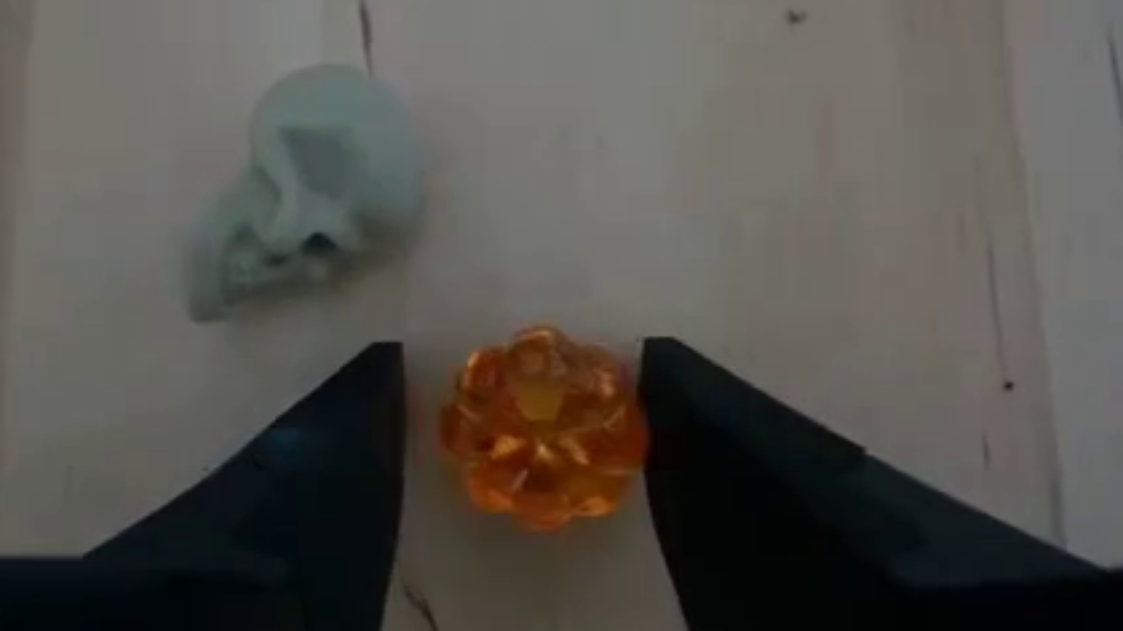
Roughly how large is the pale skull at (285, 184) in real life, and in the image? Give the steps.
True span ~ 2.7 cm
Opposite edges: (206, 212), (413, 141)
Span in the image = sqrt((413 - 206)**2 + (212 - 141)**2) = 219 px
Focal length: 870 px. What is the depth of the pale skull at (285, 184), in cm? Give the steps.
Distance from the camera = focal length * true span / span in the image = 870 * 2.7 / 219 = 10.7 cm
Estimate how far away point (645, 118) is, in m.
0.112
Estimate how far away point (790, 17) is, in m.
0.114
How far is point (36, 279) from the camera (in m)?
0.108
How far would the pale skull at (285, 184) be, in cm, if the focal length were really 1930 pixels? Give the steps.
Distance from the camera = focal length * true span / span in the image = 1930 * 2.7 / 219 = 23.8 cm
